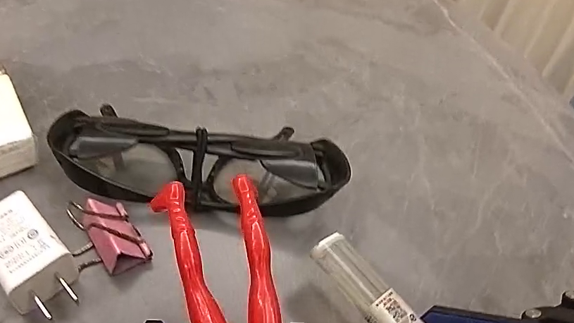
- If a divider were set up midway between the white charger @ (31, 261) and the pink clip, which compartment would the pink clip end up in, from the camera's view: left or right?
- Right.
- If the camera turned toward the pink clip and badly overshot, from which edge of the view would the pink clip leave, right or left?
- Right.
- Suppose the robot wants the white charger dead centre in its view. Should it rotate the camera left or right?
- Left.
